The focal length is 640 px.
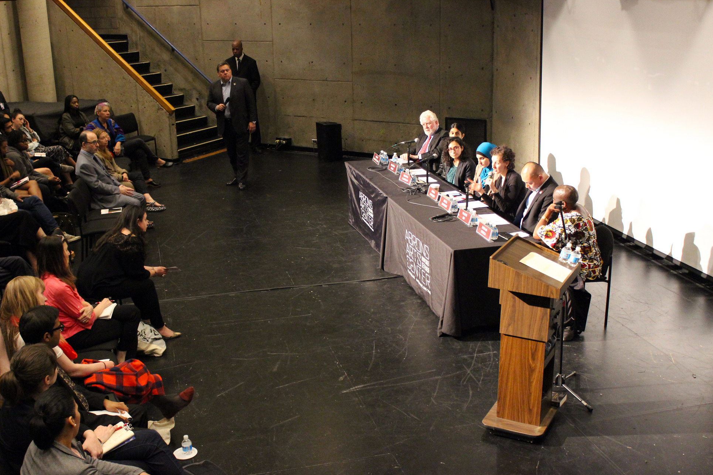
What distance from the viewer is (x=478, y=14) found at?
877 cm

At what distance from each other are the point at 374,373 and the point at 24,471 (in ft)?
7.40

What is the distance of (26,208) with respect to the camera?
5838 mm

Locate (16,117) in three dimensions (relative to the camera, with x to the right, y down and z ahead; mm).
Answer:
(-3991, -1406, 7469)

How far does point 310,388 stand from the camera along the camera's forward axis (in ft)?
13.2

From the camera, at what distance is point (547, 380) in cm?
366

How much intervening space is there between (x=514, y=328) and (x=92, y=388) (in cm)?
228

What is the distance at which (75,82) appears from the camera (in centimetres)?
1040

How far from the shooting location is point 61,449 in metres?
2.39

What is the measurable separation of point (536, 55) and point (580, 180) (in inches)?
69.5

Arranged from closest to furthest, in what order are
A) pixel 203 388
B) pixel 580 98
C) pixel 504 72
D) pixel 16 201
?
pixel 203 388 → pixel 16 201 → pixel 580 98 → pixel 504 72

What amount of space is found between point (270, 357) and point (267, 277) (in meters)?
1.42

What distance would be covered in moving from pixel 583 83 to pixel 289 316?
4215mm

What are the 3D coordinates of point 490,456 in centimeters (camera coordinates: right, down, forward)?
(70, 115, 334)

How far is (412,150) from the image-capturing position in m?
7.65

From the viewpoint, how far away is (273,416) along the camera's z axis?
3747 mm

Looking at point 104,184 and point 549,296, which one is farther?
point 104,184

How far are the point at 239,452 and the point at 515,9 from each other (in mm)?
6782

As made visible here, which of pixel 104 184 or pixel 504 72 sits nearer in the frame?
pixel 104 184

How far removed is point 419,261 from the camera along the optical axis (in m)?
5.13

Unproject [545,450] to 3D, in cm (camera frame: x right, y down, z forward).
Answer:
(100, 112, 338)

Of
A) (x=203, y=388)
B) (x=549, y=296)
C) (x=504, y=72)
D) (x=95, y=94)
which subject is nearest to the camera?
(x=549, y=296)

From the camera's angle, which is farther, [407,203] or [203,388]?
[407,203]
